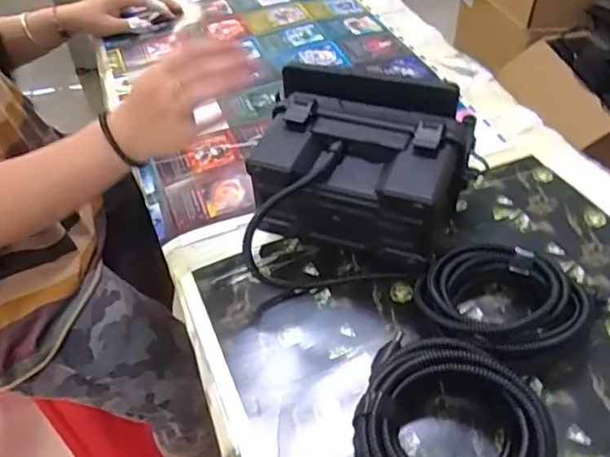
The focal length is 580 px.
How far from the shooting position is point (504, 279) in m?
0.490

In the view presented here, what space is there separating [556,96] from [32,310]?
140.8cm

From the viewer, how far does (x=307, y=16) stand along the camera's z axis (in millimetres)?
818

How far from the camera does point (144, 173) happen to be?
60.8cm

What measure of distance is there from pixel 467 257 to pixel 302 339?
153 millimetres

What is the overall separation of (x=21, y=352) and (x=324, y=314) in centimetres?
39.9

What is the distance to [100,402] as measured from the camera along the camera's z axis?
28.21 inches

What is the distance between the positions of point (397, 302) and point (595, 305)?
0.503 feet

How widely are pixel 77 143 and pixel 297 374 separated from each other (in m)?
0.282

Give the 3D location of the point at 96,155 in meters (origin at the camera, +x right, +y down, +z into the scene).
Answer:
(-0.188, -0.066, 0.522)

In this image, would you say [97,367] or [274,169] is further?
[97,367]

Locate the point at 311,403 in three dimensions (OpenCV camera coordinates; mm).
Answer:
(4, 128, 422)

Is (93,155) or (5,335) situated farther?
(5,335)

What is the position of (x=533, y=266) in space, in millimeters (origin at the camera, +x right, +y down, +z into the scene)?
(182, 31, 462)

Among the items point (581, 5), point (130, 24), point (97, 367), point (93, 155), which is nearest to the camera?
point (93, 155)

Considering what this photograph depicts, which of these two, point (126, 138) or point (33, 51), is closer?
point (126, 138)

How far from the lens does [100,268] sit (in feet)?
2.459

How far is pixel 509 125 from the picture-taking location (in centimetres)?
65.5

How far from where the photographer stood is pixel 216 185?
587 millimetres

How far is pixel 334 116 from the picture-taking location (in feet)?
1.633

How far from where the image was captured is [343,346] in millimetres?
455

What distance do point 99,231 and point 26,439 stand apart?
67.6 cm

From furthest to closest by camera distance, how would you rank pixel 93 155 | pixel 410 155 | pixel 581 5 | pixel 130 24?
pixel 581 5, pixel 130 24, pixel 93 155, pixel 410 155
